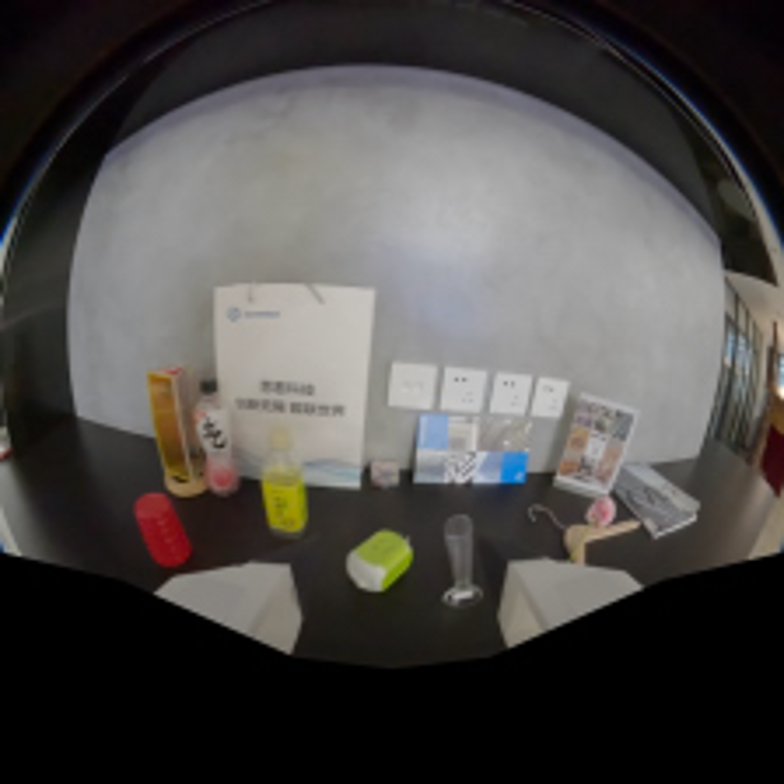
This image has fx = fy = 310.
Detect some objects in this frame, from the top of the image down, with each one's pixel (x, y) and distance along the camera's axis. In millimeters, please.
- white paper bag: [295, 355], 458 mm
- clear bottle: [211, 421], 415 mm
- yellow box: [180, 453], 437 mm
- pink ball: [222, 477], 452 mm
- clear bottle: [285, 488], 369 mm
- pink ball: [603, 512], 429 mm
- red plastic cup: [162, 533], 273 mm
- wooden clothes hanger: [575, 537], 415 mm
- green and white box: [383, 558], 329 mm
- clear glass cylinder: [463, 593], 303 mm
- white paper bag: [537, 596], 68 mm
- white paper bag: [257, 600], 70 mm

